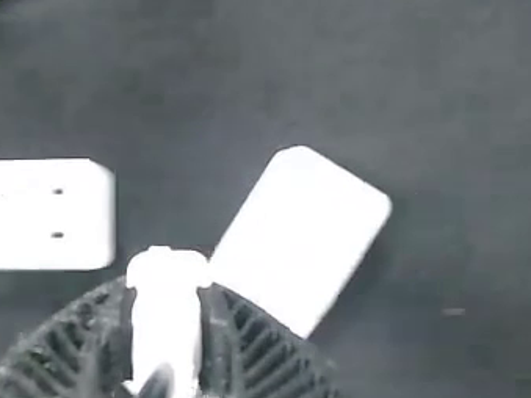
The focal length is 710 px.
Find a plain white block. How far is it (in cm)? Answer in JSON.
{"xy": [301, 237], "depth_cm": 18.3}
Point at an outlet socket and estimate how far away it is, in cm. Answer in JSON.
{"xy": [13, 215], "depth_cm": 19.1}
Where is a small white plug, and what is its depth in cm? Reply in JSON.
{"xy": [165, 322], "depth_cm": 12.1}
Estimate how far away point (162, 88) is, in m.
0.209
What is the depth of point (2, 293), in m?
0.209
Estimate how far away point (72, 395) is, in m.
0.099
